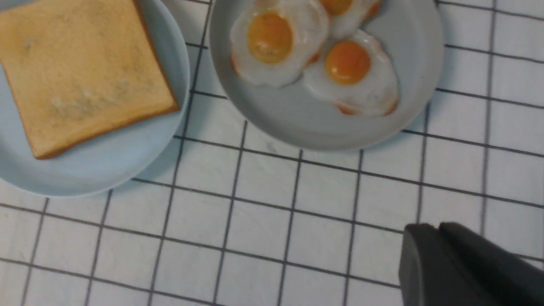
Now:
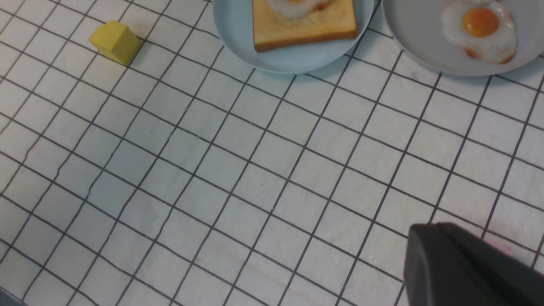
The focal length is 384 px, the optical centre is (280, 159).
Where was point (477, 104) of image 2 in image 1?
[356, 171]
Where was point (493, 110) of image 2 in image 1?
[378, 174]
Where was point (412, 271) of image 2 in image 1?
on the gripper
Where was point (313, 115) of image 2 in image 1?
[152, 238]
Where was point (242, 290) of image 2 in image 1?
out of view
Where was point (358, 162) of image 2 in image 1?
[228, 294]
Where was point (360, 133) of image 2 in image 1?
[222, 249]
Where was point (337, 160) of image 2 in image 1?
[201, 297]
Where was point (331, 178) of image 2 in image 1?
out of view
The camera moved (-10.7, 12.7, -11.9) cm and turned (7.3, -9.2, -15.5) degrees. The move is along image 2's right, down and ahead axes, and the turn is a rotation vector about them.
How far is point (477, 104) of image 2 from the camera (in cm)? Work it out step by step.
In image 1: (356, 171)
Lens distortion: small
Without the rotation = (356, 171) rotated by (-7.3, 9.2, 15.5) degrees = (411, 252)
Shift in y = 252 - 104 = 148 px
Pixels from centre = 252 - 159 = 93 px
Depth = (focal length · move down - pixels from centre · move ahead) / shift = (384 · 12.7 - 93 · (-11.9)) / 148 = (4876.8 - (-1106.7)) / 148 = 5983.5 / 148 = 40.4 cm
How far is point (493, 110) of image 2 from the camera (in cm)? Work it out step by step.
In image 1: (378, 174)
Lens distortion: small
Without the rotation = (378, 174) rotated by (-7.3, 9.2, 15.5) degrees = (434, 262)
Shift in y = 262 - 110 = 152 px
Pixels from centre = 262 - 159 = 103 px
Depth = (focal length · move down - pixels from centre · move ahead) / shift = (384 · 12.7 - 103 · (-11.9)) / 152 = (4876.8 - (-1225.7)) / 152 = 6102.5 / 152 = 40.1 cm
